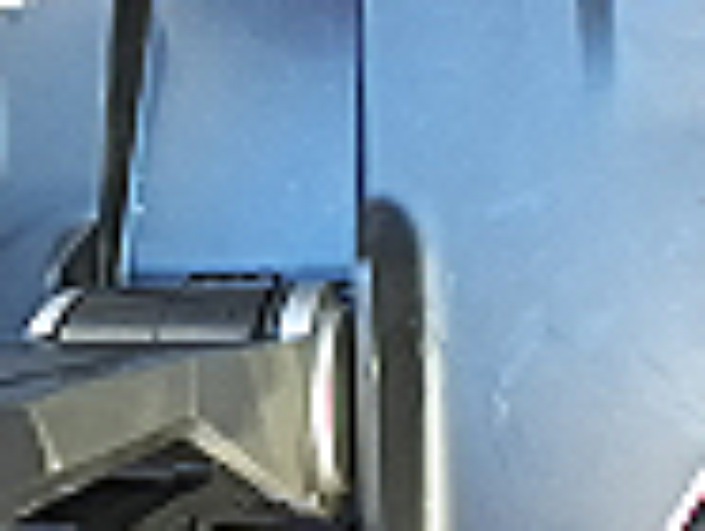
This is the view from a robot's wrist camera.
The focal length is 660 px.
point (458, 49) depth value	42.6 cm
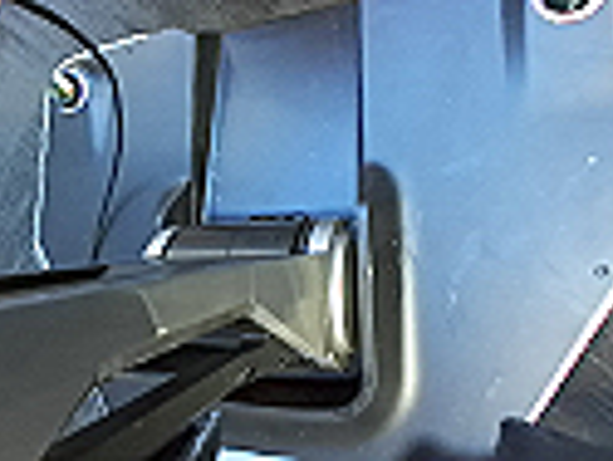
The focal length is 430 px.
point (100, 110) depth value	52.0 cm
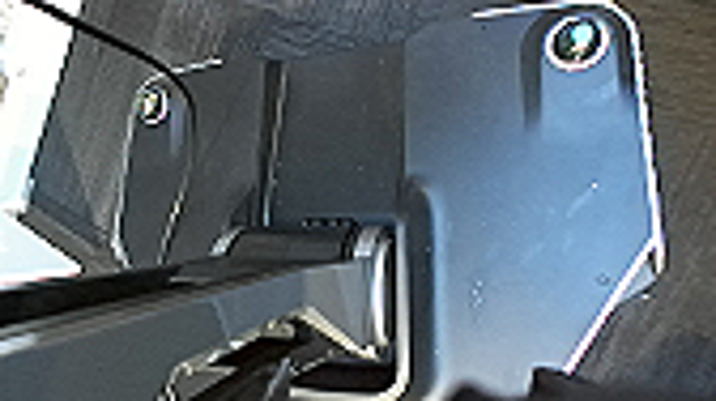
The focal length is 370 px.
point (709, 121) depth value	53.1 cm
